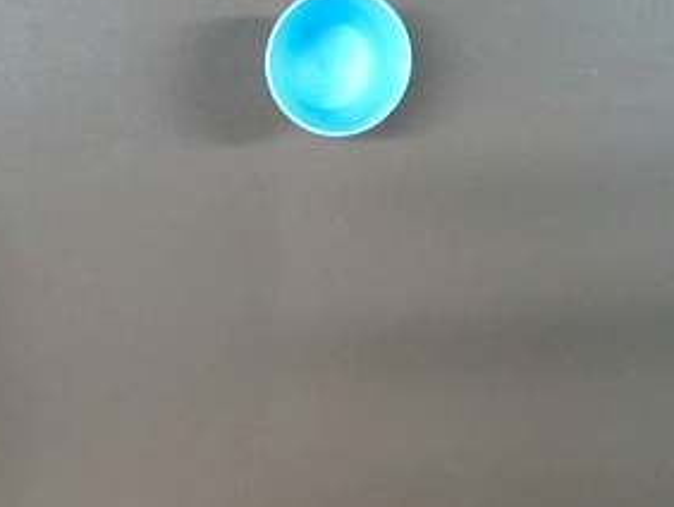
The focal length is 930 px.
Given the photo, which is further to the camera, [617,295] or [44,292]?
[617,295]

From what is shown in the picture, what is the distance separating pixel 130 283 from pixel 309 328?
0.397 feet

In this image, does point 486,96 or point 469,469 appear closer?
point 486,96

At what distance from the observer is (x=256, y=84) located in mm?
580

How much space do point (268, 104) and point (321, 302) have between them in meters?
0.131

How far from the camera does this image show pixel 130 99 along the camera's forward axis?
0.572 m

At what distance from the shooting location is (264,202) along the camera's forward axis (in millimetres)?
593

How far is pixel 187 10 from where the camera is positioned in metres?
0.567

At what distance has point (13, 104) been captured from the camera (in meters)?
0.564

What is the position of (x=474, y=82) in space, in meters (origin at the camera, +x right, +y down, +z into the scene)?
(0.082, -0.104, 0.595)

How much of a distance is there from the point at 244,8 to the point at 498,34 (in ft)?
0.508

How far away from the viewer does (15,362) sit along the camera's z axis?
59.3 centimetres

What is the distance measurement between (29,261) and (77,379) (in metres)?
0.085

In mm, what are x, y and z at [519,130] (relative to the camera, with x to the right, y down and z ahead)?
(111, -75, 603)

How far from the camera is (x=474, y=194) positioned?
0.608m

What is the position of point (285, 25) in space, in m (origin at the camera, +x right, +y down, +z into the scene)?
(-0.029, -0.122, 0.509)

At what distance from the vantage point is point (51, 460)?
0.608m

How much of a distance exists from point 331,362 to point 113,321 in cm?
14.6

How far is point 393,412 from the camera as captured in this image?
629 mm

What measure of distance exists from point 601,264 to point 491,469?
0.155 m
